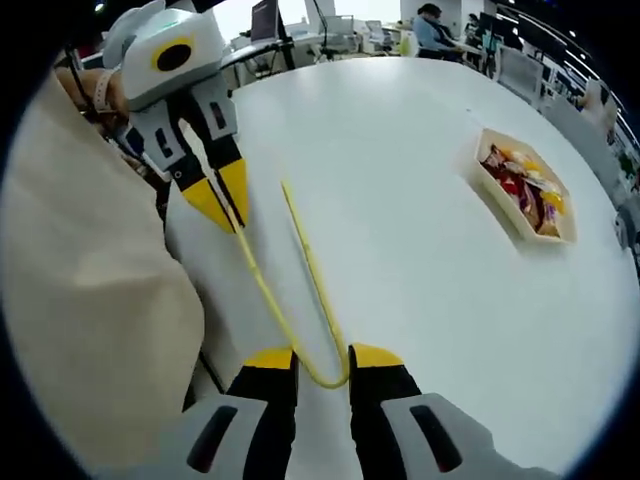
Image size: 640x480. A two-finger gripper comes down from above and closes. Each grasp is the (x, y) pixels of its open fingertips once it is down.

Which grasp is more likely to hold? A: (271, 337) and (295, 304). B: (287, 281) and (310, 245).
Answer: A

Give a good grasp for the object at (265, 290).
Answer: [[253, 300], [281, 287]]

